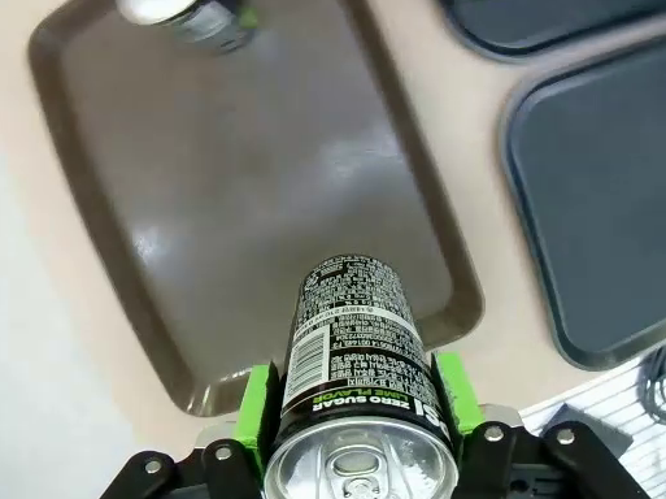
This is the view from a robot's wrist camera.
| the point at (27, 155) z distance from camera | 38.2 centimeters. |
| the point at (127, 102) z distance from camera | 35.8 centimeters. |
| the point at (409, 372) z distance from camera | 11.7 centimeters. |
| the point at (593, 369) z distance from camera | 37.3 centimeters. |
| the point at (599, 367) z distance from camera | 37.3 centimeters. |
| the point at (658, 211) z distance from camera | 34.0 centimeters. |
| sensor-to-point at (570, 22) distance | 31.1 centimeters. |
